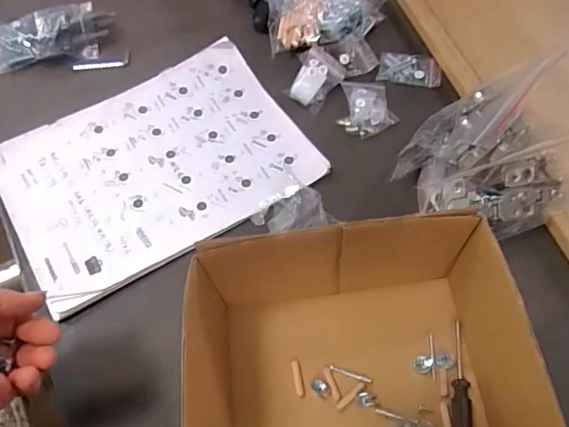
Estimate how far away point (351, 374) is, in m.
0.38
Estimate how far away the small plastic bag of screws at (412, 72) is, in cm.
52.6
